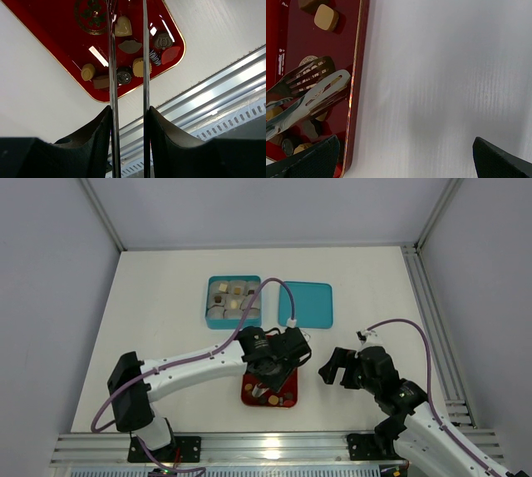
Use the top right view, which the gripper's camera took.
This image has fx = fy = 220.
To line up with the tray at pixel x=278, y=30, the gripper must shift left.
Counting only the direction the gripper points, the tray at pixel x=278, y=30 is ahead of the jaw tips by 0.20 metres.
